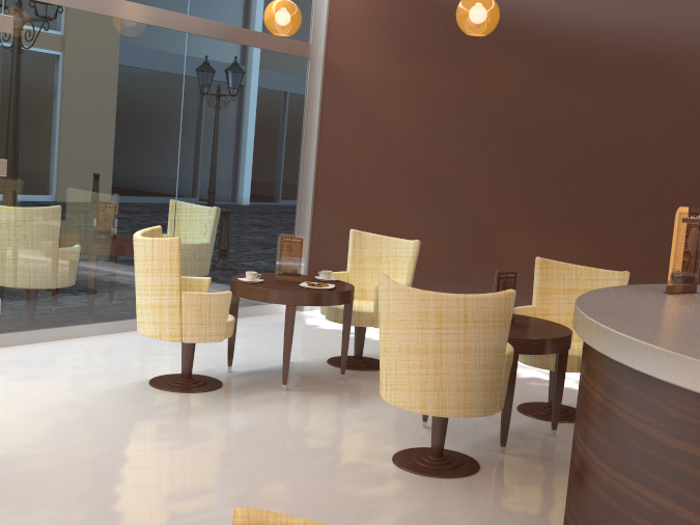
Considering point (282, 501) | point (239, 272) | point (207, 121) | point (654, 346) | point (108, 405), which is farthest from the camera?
point (239, 272)

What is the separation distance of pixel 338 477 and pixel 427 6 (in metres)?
5.00

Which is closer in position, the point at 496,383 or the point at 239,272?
the point at 496,383

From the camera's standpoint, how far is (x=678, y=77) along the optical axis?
6576mm

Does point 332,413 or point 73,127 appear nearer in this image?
point 332,413

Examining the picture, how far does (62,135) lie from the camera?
702cm

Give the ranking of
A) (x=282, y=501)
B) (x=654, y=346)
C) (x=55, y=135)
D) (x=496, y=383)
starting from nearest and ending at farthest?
(x=654, y=346)
(x=282, y=501)
(x=496, y=383)
(x=55, y=135)

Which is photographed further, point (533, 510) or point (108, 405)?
point (108, 405)

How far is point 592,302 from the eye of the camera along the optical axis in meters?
3.76

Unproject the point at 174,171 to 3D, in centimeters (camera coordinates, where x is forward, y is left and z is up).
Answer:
(789, 148, 77)

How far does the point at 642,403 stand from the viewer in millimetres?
3018

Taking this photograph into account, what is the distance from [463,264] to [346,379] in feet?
6.34

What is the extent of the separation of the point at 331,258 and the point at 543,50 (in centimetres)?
295

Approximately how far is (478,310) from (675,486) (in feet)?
5.76

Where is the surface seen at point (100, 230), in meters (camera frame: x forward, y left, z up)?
(7.40, 1.96, 0.25)

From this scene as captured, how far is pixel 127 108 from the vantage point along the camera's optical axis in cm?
743

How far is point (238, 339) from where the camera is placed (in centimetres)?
775

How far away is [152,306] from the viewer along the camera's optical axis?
588 centimetres

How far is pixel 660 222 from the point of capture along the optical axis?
22.0 feet

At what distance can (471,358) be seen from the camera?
14.9ft

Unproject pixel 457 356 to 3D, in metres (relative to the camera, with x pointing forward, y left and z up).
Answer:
(4.55, -0.54, -0.47)

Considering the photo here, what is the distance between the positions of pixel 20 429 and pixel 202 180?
11.5ft

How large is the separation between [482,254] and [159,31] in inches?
129
